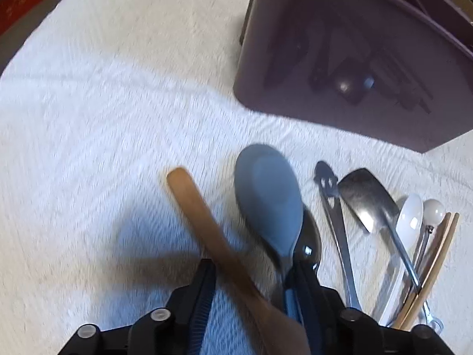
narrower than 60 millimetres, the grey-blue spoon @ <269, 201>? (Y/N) Y.
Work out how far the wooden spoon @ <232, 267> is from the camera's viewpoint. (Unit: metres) Somewhere near 0.128 metres.
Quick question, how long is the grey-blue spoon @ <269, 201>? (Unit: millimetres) My estimate is 60 millimetres.
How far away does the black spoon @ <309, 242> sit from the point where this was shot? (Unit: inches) Roughly 5.4 inches.
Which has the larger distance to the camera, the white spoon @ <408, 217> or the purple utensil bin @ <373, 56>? The white spoon is the farther one.
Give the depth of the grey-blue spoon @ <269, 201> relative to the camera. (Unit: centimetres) Close to 12.6 centimetres.
